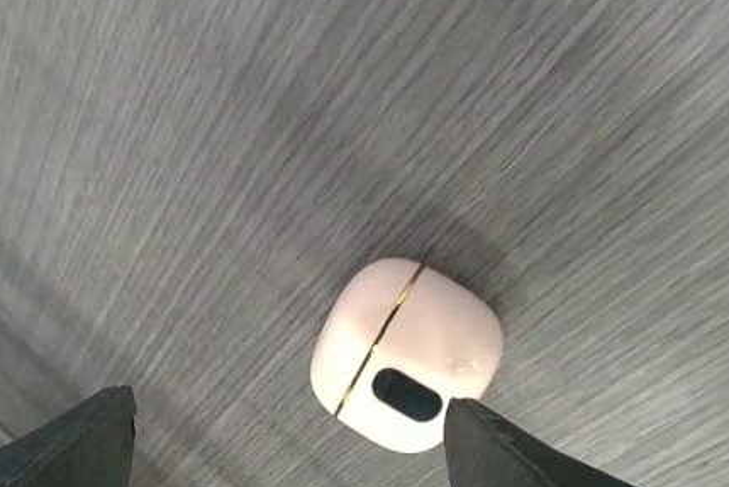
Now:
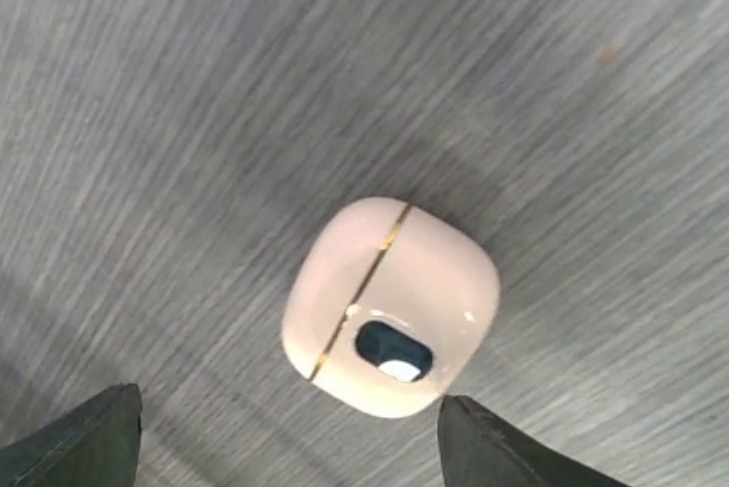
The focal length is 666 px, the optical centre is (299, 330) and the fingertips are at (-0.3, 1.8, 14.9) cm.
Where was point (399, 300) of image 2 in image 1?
[413, 349]
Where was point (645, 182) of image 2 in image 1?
[633, 252]
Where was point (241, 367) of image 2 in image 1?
[277, 399]
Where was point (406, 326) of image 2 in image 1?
[418, 373]
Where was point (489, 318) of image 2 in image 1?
[494, 367]
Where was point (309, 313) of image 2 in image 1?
[334, 356]
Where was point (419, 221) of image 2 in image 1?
[431, 280]
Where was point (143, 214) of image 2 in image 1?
[192, 262]
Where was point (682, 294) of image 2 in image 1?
[671, 351]
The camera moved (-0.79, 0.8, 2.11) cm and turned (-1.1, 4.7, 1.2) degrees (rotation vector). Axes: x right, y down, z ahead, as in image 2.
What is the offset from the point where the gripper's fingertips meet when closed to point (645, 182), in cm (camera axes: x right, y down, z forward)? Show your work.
Same point in image 1: (633, 252)
Lens distortion: small
With the camera's turn undone = (633, 252) rotated by (1.1, -4.7, -1.2) degrees = (566, 236)
Disparity in x = 566 - 645 = -79 px
Pixels from centre = 566 - 299 = 267 px
Depth = (focal length * move right - pixels from centre * move ahead) / disparity = (666 * (-0.79) - 267 * 2.11) / (-79) = (-526.14 - 563.37) / (-79) = -1089.51 / (-79) = 13.8 cm
Right of the camera = (x - centre x) * depth / focal length = (645 - 299) * 13.8 / 666 = 7.2 cm
Down from the camera = (y - centre y) * depth / focal length = (182 - 330) * 13.8 / 666 = -3.1 cm
From the fingertips = (right, down, depth) - fingertips = (7.2, -3.1, 13.8) - (-0.3, 1.8, 14.9) = (7.5, -4.9, -1.1) cm
Would closing now pinch that exact spot? no
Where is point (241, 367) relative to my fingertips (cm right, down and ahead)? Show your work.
Same point in image 1: (277, 399)
Lens distortion: small
With the camera's turn undone = (277, 399) rotated by (1.1, -4.7, -1.2) degrees = (223, 387)
Disparity in y = 387 - 367 = 20 px
Pixels from centre = 387 - 330 = 57 px
Depth = (focal length * move down - pixels from centre * move ahead) / disparity = (666 * 0.8 - 57 * 2.11) / 20 = (532.8 - 120.27) / 20 = 412.53 / 20 = 20.6 cm
Right of the camera = (x - centre x) * depth / focal length = (241 - 299) * 20.6 / 666 = -1.8 cm
Down from the camera = (y - centre y) * depth / focal length = (367 - 330) * 20.6 / 666 = 1.1 cm
From the fingertips = (right, down, depth) - fingertips = (-1.8, 1.1, 20.6) - (-0.3, 1.8, 14.9) = (-1.5, -0.7, 5.7) cm
Would closing now pinch that exact spot? no
